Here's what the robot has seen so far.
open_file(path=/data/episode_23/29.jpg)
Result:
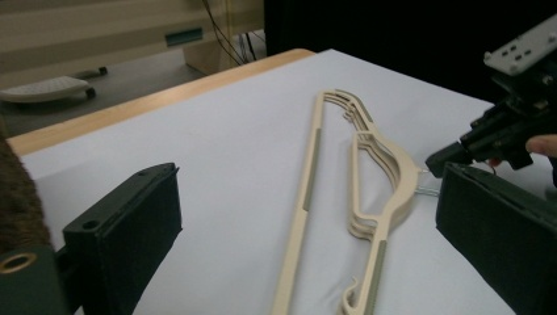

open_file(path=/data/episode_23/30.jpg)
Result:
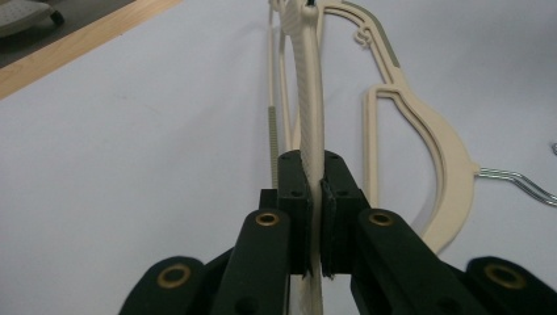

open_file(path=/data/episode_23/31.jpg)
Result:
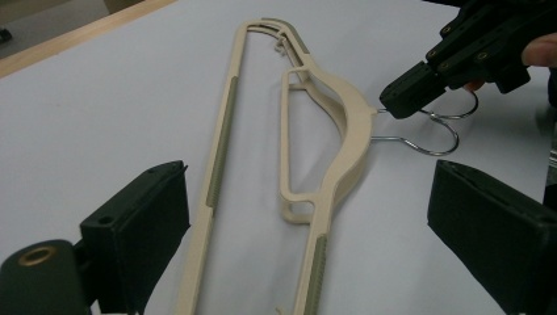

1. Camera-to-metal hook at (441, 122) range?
~251 mm
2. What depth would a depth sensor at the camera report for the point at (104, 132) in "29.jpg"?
~401 mm
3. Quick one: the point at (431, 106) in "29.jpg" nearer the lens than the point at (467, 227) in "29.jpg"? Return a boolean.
False
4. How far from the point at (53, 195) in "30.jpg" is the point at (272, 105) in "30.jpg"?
~187 mm
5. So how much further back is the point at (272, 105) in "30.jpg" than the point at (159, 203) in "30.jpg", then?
~42 mm
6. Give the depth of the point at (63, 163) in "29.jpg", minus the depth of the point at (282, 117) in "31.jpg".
97 mm
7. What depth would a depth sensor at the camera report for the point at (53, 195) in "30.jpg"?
~217 mm
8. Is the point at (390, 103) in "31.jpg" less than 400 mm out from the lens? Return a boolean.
True
